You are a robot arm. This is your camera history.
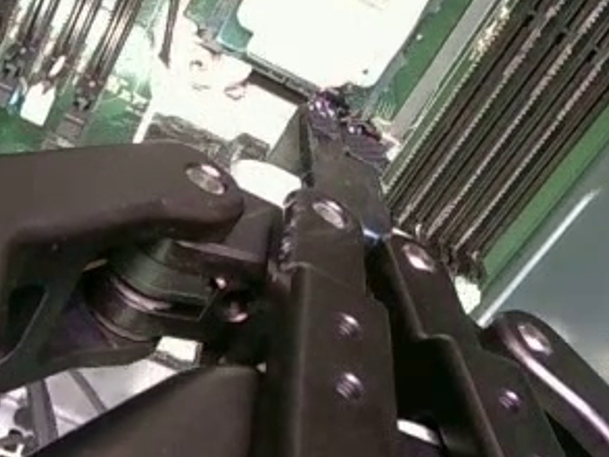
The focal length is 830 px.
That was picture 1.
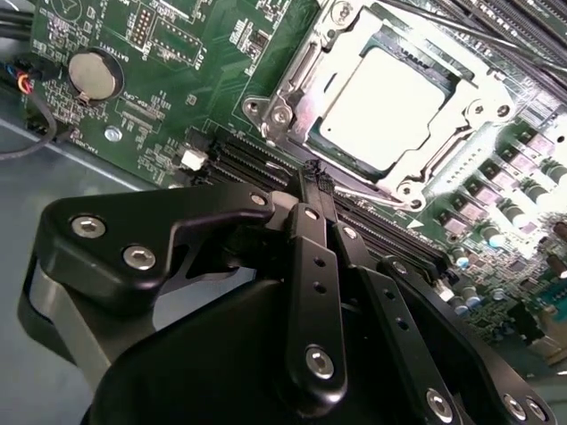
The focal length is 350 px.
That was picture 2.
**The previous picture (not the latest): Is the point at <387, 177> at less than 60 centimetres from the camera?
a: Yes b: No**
a: Yes

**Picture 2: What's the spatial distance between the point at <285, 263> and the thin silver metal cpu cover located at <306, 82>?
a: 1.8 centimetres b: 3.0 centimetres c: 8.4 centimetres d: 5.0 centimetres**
c: 8.4 centimetres

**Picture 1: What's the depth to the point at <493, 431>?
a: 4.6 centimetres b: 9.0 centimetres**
b: 9.0 centimetres

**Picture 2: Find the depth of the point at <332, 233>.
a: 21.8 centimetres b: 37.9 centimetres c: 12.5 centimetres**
c: 12.5 centimetres

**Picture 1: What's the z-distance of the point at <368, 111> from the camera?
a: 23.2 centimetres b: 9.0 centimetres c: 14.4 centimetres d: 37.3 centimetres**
a: 23.2 centimetres

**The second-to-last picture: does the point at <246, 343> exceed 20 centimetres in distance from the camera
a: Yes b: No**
b: No

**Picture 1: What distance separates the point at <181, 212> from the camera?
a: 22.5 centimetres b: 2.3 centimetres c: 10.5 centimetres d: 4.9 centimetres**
c: 10.5 centimetres

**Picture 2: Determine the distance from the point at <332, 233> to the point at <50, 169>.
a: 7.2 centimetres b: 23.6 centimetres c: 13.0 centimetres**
c: 13.0 centimetres

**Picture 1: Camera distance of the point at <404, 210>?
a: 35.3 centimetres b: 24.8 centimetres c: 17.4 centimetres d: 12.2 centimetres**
b: 24.8 centimetres

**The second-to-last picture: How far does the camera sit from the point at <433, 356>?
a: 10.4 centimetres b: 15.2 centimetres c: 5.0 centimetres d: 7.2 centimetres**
a: 10.4 centimetres

